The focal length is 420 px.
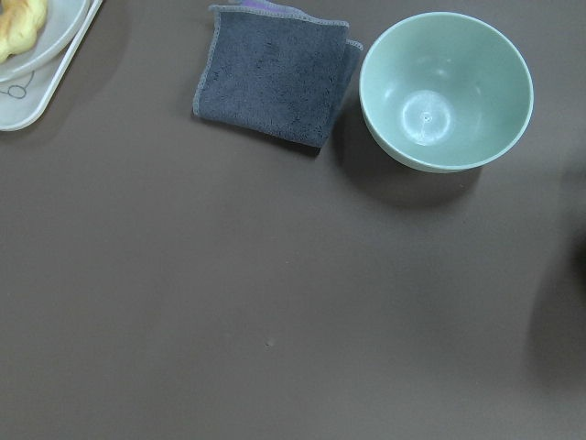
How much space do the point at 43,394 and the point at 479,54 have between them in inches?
17.63

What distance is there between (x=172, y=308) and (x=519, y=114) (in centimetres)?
31.5

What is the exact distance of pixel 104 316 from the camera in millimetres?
349

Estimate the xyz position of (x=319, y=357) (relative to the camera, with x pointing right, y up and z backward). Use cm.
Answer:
(2.0, -11.2, -34.0)

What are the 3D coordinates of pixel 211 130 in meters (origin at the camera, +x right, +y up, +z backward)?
(-0.075, 0.080, -0.383)

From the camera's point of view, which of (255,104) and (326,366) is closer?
(326,366)

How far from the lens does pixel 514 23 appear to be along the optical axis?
0.401 metres

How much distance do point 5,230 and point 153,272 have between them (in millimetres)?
136

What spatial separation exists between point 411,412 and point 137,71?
0.380m

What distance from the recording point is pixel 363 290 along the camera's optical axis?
1.151ft

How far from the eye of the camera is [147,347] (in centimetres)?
34.4

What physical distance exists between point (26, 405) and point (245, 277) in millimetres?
200

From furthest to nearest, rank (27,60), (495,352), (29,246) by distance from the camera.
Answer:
1. (27,60)
2. (29,246)
3. (495,352)

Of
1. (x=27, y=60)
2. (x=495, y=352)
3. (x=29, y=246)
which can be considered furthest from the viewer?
(x=27, y=60)

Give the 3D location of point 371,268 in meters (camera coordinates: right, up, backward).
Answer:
(0.065, -0.041, -0.354)

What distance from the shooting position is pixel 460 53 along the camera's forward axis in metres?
0.357

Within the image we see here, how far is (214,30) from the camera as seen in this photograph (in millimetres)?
400

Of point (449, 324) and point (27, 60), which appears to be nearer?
point (449, 324)

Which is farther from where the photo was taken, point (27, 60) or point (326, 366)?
point (27, 60)

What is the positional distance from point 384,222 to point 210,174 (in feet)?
0.516

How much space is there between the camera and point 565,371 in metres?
0.334

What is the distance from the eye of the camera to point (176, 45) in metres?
0.402

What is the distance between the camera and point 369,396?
1.093 feet
